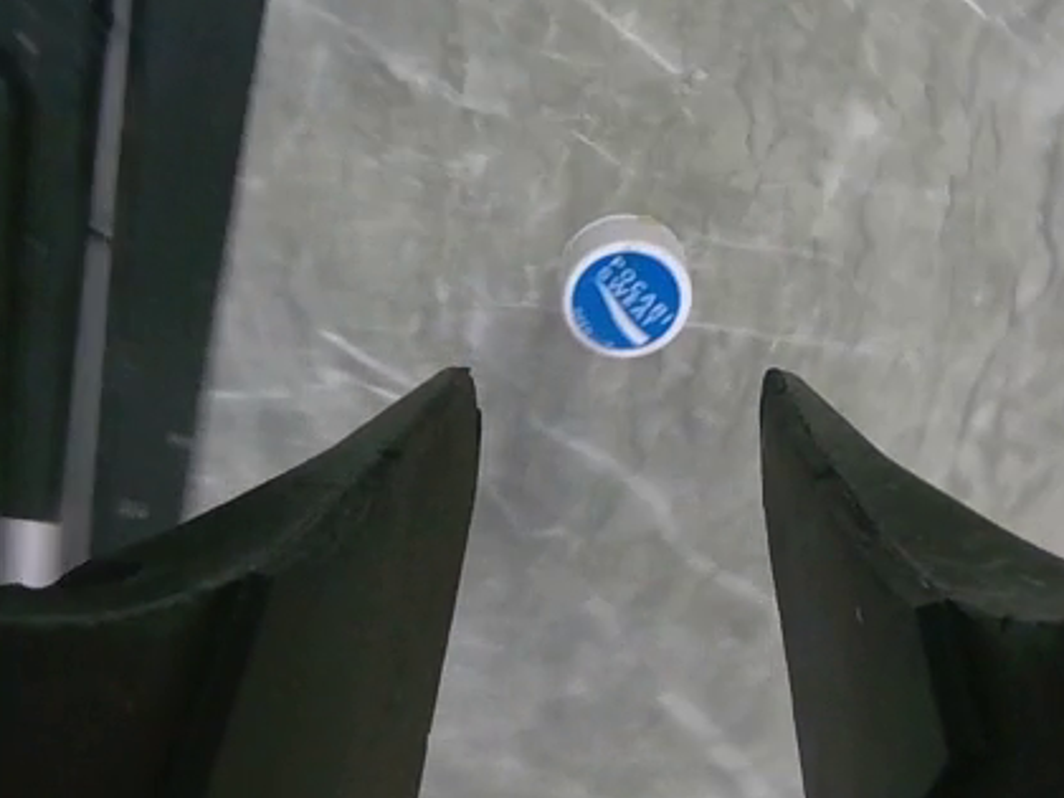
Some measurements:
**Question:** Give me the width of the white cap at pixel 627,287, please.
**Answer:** Close to 2.8 cm.

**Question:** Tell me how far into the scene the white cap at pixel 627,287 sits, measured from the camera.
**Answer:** That's 22.1 cm.

